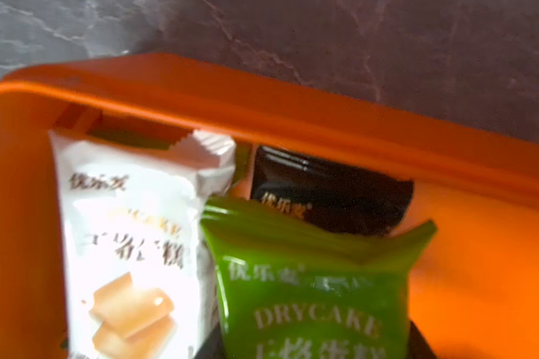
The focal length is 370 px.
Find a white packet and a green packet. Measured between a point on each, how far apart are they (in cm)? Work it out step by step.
White packet: pixel (133, 195), depth ≈ 10.5 cm
Green packet: pixel (311, 285), depth ≈ 7.9 cm
Gap in the image plane ≈ 5.3 cm
Depth gap = 10.5 - 7.9 = 2.6 cm
Total distance = √(gap in the image plane² + depth gap²) = √(5.3² + 2.6²) = 5.9 cm
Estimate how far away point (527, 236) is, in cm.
13.3
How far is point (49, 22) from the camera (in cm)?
12.9
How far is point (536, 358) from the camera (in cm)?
14.3
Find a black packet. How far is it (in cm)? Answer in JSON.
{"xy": [350, 199], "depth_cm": 12.4}
